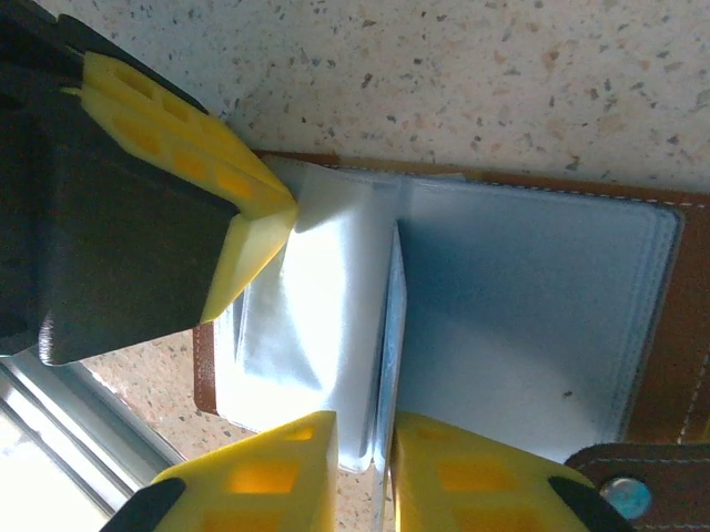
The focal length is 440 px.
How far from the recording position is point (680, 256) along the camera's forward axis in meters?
0.09

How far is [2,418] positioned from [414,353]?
0.30 meters

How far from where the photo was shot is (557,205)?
0.10 m

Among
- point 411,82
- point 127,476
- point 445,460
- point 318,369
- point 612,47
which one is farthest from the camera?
point 127,476

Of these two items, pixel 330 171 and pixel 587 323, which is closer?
pixel 587 323

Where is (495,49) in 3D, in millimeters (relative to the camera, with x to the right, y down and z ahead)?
(34, -54, 106)

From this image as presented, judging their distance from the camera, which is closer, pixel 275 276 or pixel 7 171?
pixel 7 171

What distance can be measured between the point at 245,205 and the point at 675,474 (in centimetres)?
10.6

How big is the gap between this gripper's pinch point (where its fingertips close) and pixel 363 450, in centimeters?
5.0

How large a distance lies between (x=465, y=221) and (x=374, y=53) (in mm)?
53

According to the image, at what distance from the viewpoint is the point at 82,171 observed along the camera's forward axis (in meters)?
0.07

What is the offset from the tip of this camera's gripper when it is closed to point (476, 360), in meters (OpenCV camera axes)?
(0.031, -0.010, 0.023)

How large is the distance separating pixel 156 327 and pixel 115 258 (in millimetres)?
24

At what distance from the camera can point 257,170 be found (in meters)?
0.12

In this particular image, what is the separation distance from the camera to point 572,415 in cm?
10.9

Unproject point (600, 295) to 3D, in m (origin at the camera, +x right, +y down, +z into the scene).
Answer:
(0.056, 0.006, 0.099)

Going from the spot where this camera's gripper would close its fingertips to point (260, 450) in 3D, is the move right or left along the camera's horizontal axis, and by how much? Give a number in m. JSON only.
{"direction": "left", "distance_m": 0.017}

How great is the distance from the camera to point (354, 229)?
119mm

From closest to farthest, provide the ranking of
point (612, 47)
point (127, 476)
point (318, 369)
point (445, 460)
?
point (445, 460) → point (612, 47) → point (318, 369) → point (127, 476)

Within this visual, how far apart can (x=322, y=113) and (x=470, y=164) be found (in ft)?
0.15

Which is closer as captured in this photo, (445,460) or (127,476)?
(445,460)

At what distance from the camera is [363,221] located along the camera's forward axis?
118 millimetres

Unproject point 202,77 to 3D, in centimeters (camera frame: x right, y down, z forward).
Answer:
(-5.1, -6.5, 14.4)

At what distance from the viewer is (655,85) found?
9.5 cm

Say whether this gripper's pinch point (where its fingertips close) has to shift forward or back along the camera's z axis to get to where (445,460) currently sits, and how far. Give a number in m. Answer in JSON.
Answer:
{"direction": "back", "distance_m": 0.023}

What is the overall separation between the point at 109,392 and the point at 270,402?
5.12 inches

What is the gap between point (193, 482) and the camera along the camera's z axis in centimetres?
6.3
